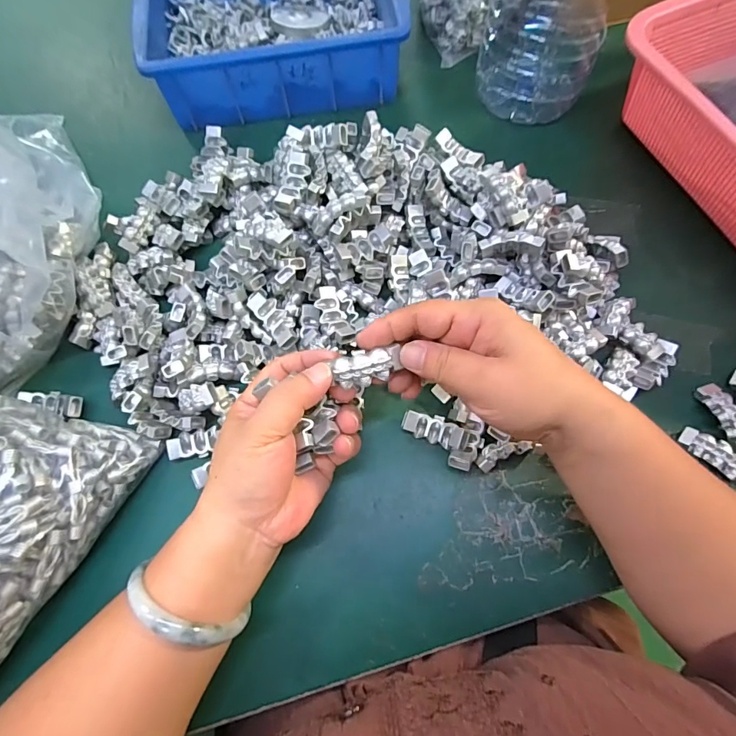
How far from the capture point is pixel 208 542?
0.226m

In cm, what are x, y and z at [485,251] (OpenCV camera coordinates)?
(9.1, -9.0, 33.2)

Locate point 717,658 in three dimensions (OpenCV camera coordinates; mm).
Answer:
(181, 151, 224)

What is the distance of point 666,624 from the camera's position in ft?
0.811

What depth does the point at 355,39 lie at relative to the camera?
0.377 meters

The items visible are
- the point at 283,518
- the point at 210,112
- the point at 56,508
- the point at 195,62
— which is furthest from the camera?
the point at 210,112

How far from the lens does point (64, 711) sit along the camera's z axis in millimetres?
204

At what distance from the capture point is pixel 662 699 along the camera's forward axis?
19.6cm

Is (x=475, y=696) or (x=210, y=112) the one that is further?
(x=210, y=112)

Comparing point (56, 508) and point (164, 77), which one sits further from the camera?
point (164, 77)

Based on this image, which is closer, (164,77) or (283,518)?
(283,518)

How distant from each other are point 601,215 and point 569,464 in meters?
0.252

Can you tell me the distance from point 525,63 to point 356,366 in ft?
1.180

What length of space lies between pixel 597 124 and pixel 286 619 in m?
0.503

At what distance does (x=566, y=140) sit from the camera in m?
0.417

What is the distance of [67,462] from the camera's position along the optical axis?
27.2 cm

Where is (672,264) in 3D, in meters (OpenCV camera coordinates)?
(0.256, -0.087, 0.362)

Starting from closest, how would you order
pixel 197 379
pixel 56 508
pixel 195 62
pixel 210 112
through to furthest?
pixel 56 508 → pixel 197 379 → pixel 195 62 → pixel 210 112

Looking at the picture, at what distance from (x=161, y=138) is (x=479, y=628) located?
53.6 centimetres

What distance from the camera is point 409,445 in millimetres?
317

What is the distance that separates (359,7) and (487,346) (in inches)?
17.36

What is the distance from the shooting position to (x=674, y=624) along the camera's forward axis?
0.797ft
